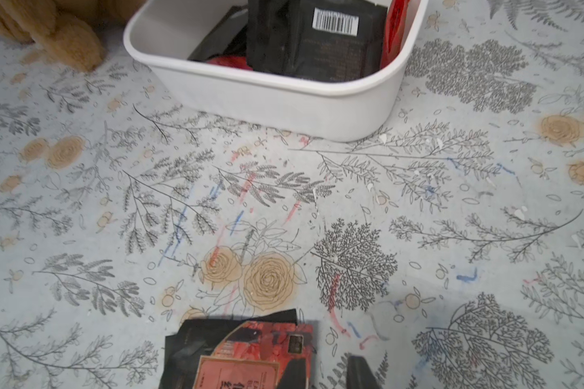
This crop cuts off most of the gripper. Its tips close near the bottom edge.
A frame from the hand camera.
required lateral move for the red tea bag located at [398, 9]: Right
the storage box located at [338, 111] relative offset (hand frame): 0.3 inches right, 2.5 inches up and 5.6 inches forward
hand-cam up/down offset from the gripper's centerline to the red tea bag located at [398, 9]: 5.1 inches up
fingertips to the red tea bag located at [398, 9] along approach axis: 8.0 inches
